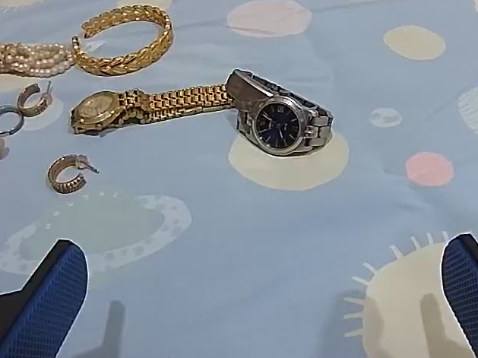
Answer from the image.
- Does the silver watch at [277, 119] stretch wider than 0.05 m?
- no
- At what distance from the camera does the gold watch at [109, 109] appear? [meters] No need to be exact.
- 0.20 m
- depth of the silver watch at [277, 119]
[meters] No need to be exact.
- 0.19 m
